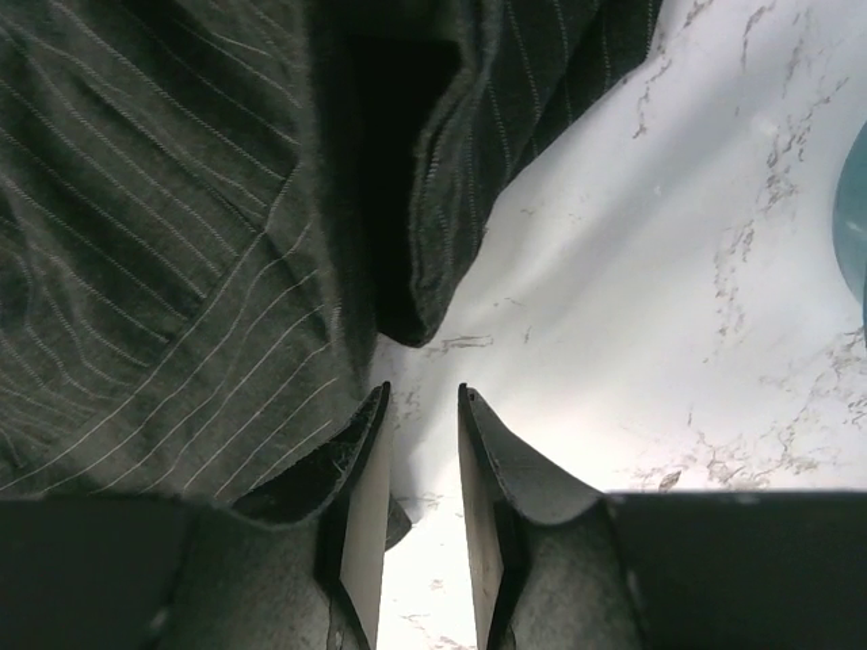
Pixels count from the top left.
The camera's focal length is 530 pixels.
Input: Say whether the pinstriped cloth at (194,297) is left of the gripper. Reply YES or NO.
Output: YES.
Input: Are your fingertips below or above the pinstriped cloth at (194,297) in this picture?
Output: Below.
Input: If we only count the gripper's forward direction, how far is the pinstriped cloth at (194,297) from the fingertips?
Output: 5.6 cm.
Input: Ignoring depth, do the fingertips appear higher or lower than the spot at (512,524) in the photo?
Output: Higher.
